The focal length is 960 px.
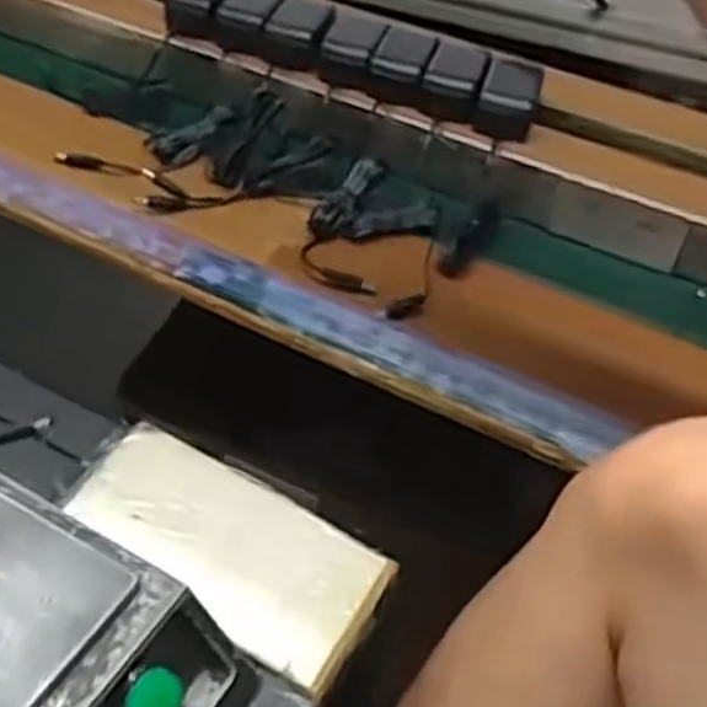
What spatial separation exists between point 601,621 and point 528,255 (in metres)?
0.324

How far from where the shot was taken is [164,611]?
0.491 metres

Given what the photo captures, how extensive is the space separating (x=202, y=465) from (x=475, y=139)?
1.027ft

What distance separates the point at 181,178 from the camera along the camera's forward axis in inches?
28.94

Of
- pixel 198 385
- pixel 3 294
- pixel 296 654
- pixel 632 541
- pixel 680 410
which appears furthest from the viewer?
pixel 3 294

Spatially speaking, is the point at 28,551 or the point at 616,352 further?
the point at 616,352

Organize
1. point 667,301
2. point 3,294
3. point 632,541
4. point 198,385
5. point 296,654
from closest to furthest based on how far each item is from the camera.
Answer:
point 632,541
point 296,654
point 667,301
point 198,385
point 3,294

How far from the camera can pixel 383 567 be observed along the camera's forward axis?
1.963 feet

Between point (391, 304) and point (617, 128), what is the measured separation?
0.766ft

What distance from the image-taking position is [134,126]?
0.789 metres

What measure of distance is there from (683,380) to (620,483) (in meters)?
0.162

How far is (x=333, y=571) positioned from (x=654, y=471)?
0.211 meters

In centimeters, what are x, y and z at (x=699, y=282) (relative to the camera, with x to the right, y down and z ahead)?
(24.4, -5.0, 69.1)

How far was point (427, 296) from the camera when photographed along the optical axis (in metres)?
0.667

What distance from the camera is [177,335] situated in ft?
2.986

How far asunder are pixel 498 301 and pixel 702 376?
0.141 meters

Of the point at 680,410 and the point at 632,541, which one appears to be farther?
the point at 680,410

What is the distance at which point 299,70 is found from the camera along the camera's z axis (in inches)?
29.97

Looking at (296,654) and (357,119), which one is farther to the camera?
(357,119)

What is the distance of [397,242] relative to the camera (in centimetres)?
68.9

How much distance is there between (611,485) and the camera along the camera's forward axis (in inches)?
19.67

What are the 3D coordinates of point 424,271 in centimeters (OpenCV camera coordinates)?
(5.0, -5.7, 67.7)

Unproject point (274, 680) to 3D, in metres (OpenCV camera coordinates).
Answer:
(-0.045, 0.188, 0.545)
